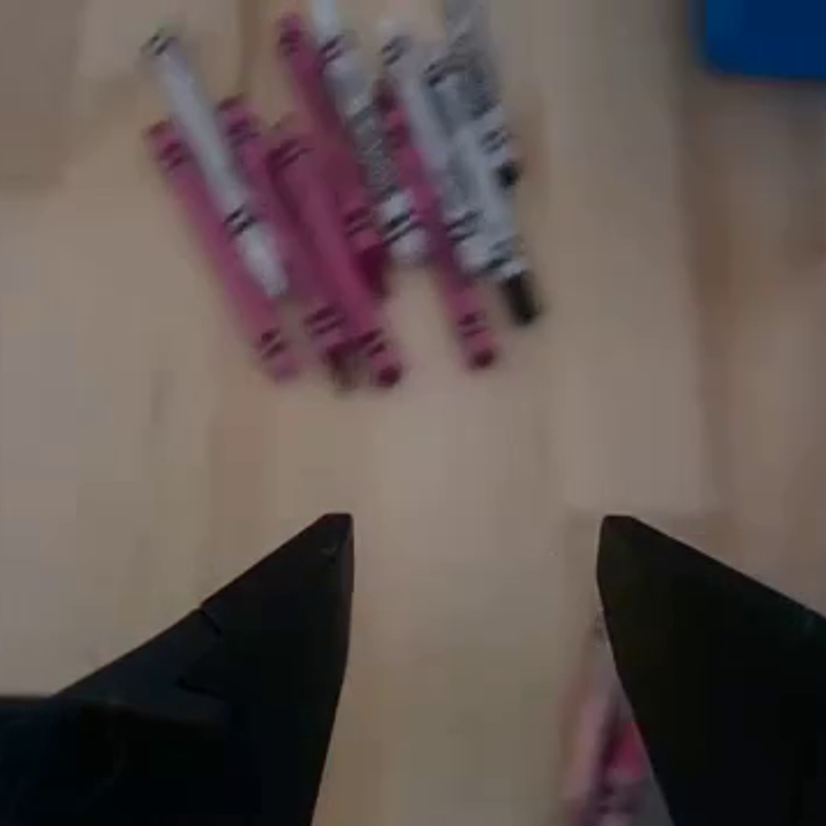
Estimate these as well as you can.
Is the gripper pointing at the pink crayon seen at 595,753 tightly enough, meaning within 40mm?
nope
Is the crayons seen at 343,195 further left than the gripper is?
yep
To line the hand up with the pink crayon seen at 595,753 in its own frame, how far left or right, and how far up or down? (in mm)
right 33mm, down 79mm
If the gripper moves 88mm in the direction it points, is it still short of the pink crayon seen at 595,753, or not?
nope
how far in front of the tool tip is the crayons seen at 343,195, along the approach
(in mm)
approx. 120mm
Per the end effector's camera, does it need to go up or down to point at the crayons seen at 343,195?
up
